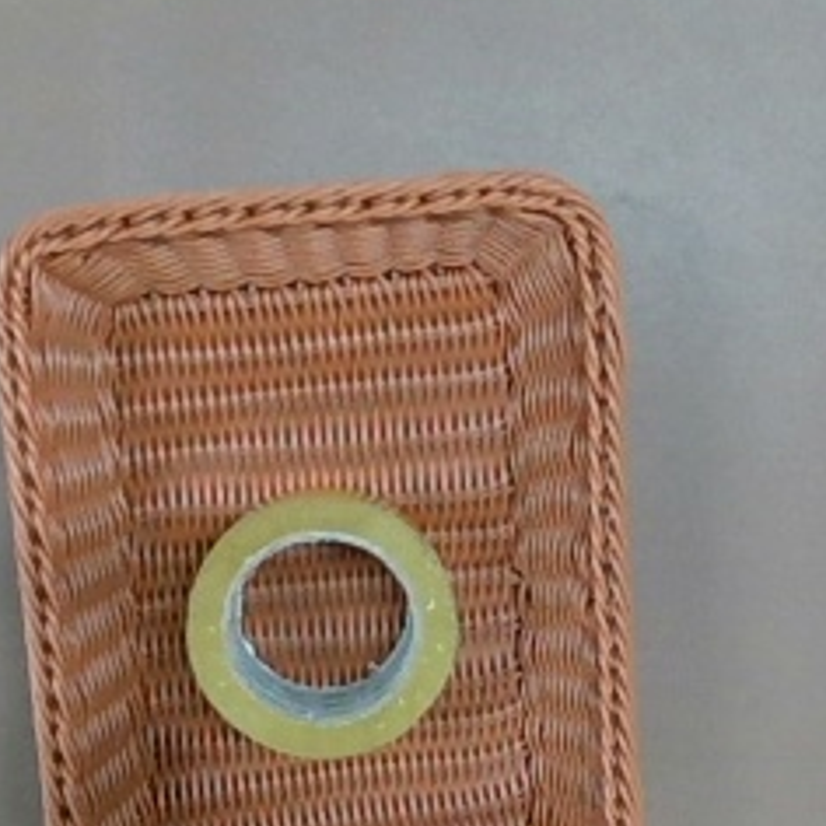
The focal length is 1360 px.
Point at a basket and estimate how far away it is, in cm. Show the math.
Location: (393, 341)
Endpoints: (27, 624), (627, 578)
Size in the image = √((627 − 27)² + (624 − 578)²) = 602 px
Physical size ≈ 24.3 cm
Distance from the camera = focal length × physical size ÷ size in the image = 1360 × 24.3 ÷ 602 = 54.9 cm
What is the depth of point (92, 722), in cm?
56.8
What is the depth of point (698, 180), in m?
0.581
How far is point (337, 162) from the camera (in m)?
0.578
